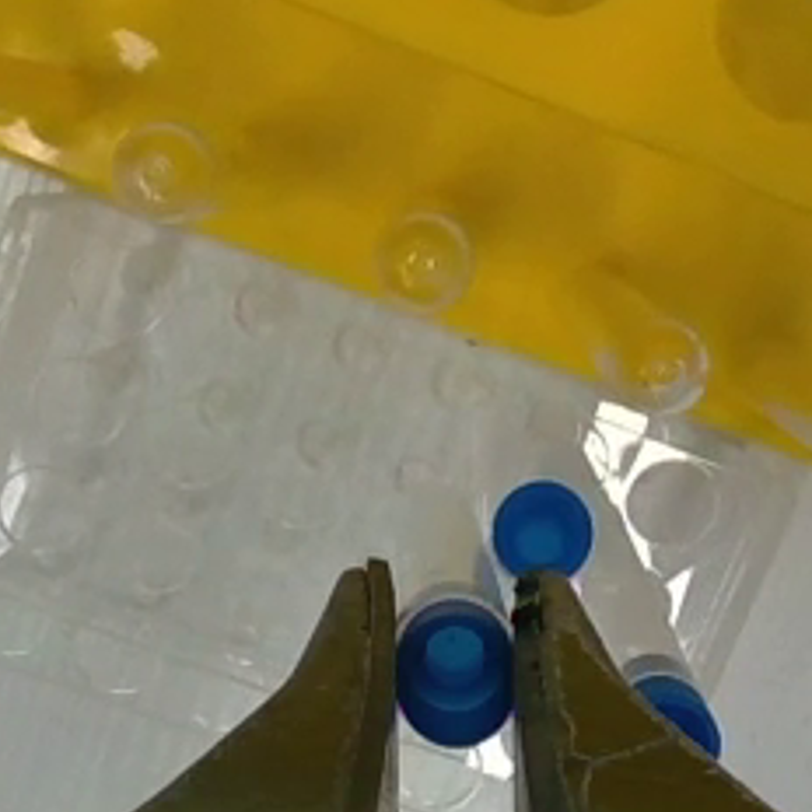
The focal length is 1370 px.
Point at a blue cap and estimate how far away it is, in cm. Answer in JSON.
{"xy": [456, 649], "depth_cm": 13.2}
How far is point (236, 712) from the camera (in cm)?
26.3
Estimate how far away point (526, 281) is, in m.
0.237
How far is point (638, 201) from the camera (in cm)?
23.5
